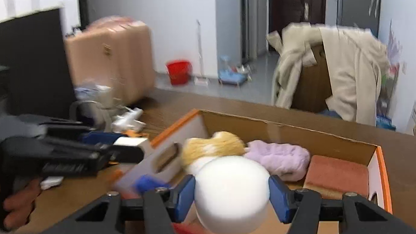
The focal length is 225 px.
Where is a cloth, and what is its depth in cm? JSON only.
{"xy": [278, 155], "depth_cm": 34.2}
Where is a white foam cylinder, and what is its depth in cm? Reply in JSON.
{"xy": [231, 197], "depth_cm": 12.9}
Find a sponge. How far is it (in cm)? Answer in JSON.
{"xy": [337, 176], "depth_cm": 30.4}
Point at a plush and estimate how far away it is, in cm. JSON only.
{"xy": [213, 146], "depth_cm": 34.0}
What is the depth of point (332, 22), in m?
3.797
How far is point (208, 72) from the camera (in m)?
2.955
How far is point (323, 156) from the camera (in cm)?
35.0
